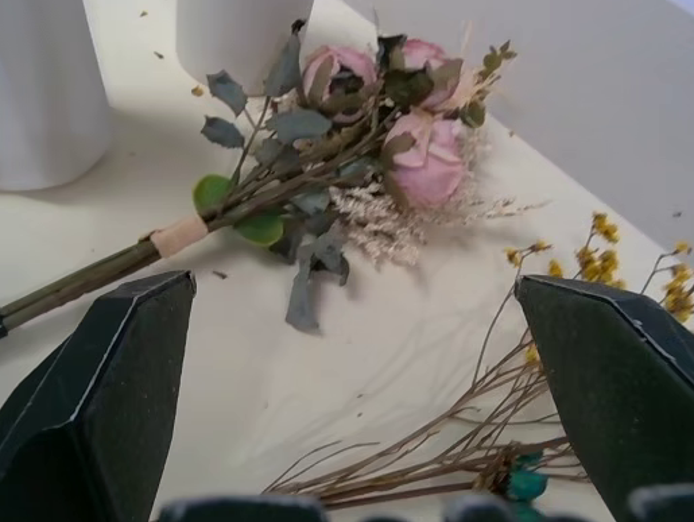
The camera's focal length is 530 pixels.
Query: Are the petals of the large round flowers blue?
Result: No, the petals of the large round flowers are pink.
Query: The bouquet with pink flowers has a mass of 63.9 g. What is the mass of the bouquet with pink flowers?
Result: The bouquet with pink flowers has a mass of 63.9 g.
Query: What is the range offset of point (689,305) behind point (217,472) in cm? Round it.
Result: 11 cm behind.
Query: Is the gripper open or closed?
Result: The gripper is open.
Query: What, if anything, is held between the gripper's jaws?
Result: Nothing is held between the gripper's jaws.
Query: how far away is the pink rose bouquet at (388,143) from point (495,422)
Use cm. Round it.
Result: Estimated: 14 cm.
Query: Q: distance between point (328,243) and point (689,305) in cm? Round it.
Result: About 21 cm apart.
